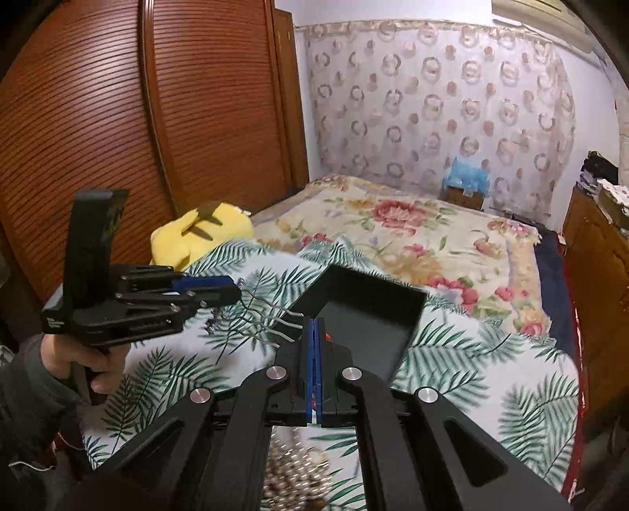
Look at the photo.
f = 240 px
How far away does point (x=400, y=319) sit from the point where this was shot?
Around 27.8 cm.

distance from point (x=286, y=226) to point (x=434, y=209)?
That's roughly 74.7 cm.

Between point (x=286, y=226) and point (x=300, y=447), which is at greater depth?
Point (x=286, y=226) is further away.

